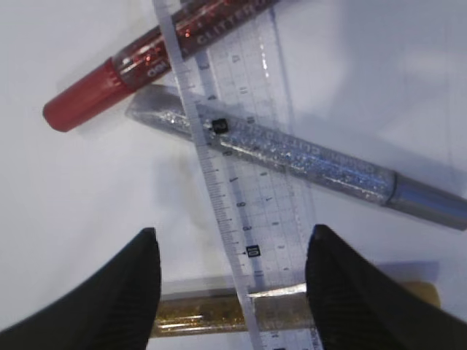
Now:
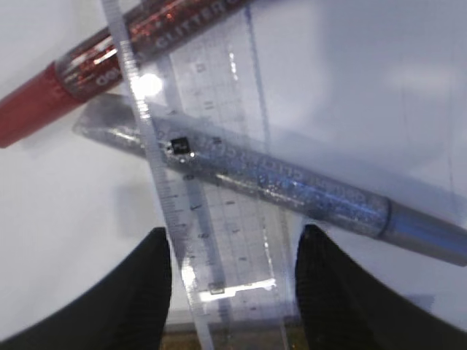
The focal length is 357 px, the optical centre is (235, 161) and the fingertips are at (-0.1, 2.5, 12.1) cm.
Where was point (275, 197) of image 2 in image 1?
[296, 169]
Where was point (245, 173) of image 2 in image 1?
[270, 149]
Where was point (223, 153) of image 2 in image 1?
[251, 132]
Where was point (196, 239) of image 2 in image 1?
[235, 207]
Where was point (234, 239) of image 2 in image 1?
[267, 206]
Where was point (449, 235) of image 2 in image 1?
[448, 202]
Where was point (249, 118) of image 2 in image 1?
[276, 102]
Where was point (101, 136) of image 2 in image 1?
[149, 119]
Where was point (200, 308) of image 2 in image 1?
[239, 269]
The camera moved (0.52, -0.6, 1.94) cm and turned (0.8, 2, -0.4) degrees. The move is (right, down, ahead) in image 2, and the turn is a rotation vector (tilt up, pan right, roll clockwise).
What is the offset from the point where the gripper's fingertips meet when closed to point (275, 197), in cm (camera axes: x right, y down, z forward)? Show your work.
Same point in image 1: (296, 169)
Lens distortion: small
Without the rotation = (296, 169) rotated by (-0.8, -2, 0.4) degrees = (283, 174)
Parallax in y = 174 - 197 = -23 px
Pixels from centre = 174 - 161 = 13 px
Depth = (focal length * move down - pixels from centre * move ahead) / parallax = (357 * (-0.6) - 13 * 1.94) / (-23) = (-214.2 - 25.22) / (-23) = -239.42 / (-23) = 10.4 cm
Right of the camera = (x - centre x) * depth / focal length = (275 - 235) * 10.4 / 357 = 1.2 cm
Down from the camera = (y - centre y) * depth / focal length = (197 - 161) * 10.4 / 357 = 1.0 cm
From the fingertips = (right, down, depth) - fingertips = (1.2, 1.0, 10.4) - (-0.1, 2.5, 12.1) = (1.3, -1.5, -1.7) cm
Is that point where the fingertips would close? no
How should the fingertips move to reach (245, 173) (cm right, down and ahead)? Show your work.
Same point in image 1: (270, 149)
Lens distortion: small
Without the rotation = (270, 149) rotated by (-0.8, -2, 0.4) degrees = (258, 154)
Parallax in y = 154 - 173 = -19 px
Pixels from centre = 154 - 161 = -7 px
Depth = (focal length * move down - pixels from centre * move ahead) / parallax = (357 * (-0.6) - (-7) * 1.94) / (-19) = (-214.2 - (-13.58)) / (-19) = -200.62 / (-19) = 10.6 cm
Right of the camera = (x - centre x) * depth / focal length = (245 - 235) * 10.6 / 357 = 0.3 cm
Down from the camera = (y - centre y) * depth / focal length = (173 - 161) * 10.6 / 357 = 0.4 cm
From the fingertips = (right, down, depth) - fingertips = (0.3, 0.4, 10.6) - (-0.1, 2.5, 12.1) = (0.4, -2.1, -1.5) cm
Is that point where the fingertips would close? no
